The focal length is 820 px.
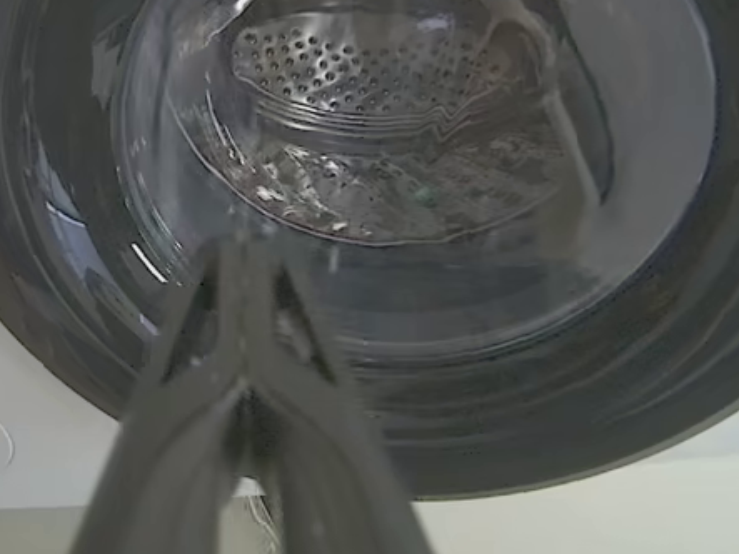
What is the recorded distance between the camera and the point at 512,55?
0.401 m

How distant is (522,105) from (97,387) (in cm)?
28.5

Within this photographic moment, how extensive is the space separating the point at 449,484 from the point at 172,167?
10.03 inches

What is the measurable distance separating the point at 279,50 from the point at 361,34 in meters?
0.042

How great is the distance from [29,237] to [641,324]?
333 mm

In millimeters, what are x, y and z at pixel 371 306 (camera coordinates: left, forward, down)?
(1, 508, 17)

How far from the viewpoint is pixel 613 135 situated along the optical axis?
423 mm

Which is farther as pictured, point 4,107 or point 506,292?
point 506,292

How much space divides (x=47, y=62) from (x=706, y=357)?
37.1 centimetres

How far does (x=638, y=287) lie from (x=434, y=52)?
0.565 feet

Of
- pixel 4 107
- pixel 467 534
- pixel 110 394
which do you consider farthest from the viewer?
pixel 467 534

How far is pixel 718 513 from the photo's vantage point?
4.478ft

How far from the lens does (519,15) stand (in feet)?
1.256

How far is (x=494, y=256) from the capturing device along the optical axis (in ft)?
1.605

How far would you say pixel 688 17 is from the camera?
362 millimetres

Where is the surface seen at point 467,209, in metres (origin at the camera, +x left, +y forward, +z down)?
(-0.054, 0.474, -0.039)

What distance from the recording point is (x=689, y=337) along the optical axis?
461 millimetres

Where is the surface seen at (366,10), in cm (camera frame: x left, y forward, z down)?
(0.2, 38.2, -12.9)

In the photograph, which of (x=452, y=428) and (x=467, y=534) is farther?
(x=467, y=534)

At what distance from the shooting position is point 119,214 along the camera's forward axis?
42.2 centimetres

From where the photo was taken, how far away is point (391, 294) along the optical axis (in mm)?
507

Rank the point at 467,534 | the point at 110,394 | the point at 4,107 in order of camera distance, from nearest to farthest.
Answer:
the point at 4,107
the point at 110,394
the point at 467,534
